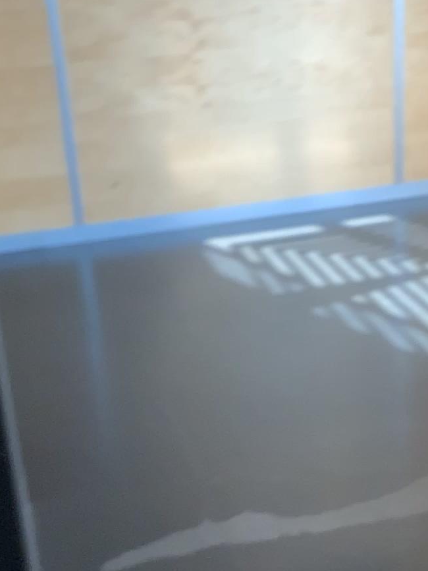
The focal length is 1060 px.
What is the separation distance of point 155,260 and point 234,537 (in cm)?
223

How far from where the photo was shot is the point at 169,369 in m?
3.68

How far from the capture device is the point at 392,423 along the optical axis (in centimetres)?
320

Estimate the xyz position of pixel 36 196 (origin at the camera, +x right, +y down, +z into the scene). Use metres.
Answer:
(-0.82, -0.41, 5.03)

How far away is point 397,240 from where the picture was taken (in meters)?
4.91

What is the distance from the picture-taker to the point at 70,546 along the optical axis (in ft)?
8.99

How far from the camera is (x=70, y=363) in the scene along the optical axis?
379 centimetres

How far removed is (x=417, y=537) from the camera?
8.70ft

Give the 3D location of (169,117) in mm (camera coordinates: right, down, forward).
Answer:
(-205, -787, 5020)

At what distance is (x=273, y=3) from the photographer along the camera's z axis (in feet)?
16.2

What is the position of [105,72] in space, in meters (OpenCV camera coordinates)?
(-0.49, -0.96, 4.89)

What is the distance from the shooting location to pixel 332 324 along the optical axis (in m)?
3.92

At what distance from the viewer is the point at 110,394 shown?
3.54m
